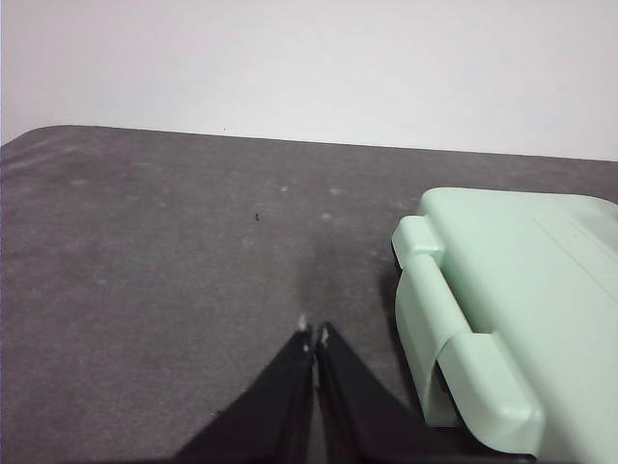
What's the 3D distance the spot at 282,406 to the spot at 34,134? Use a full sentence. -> Between the spot at 282,406 and the spot at 34,134, the distance is 697 mm.
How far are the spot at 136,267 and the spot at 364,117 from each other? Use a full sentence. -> The segment joining the spot at 136,267 and the spot at 364,117 has a length of 456 mm.
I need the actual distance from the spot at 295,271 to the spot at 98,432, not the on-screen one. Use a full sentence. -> The segment joining the spot at 295,271 and the spot at 98,432 has a length of 193 mm.
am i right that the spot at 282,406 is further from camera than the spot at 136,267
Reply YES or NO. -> NO
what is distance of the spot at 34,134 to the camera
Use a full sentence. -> The image puts the spot at 34,134 at a depth of 628 mm.
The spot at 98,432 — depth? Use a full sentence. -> The spot at 98,432 sits 236 mm from the camera.
